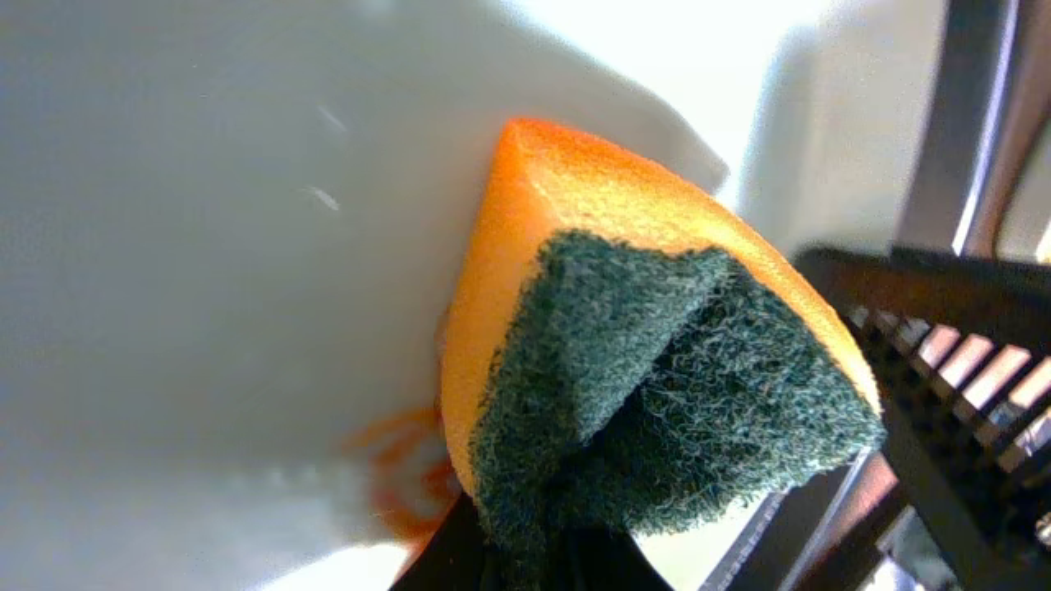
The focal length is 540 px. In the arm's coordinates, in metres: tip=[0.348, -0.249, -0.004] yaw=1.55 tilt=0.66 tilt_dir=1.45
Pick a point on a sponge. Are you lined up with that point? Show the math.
Sponge: at (659, 378)
Where the gripper would land if lowered vertically: (506, 465)
Error right in the image ≈ 0.007 m
Error up in the image ≈ 0.032 m
Image right, in the arm's axes = (cos(yaw), sin(yaw)) = (cos(1.55), sin(1.55)) = (0.021, 1.000)
Image up, in the arm's axes = (-sin(yaw), cos(yaw)) = (-1.000, 0.021)
Move = error right × image right + error up × image up = 0.007 × (0.021, 1.000) + 0.032 × (-1.000, 0.021) = (-0.032, 0.008) m
Goal = tip + move = (0.348, -0.249) + (-0.032, 0.008) = (0.316, -0.241) m
Length of the move = √((-0.032)² + 0.008²) = 0.033 m
Lined up (within 0.02 m)? 0.033 ≥ 0.02, so no
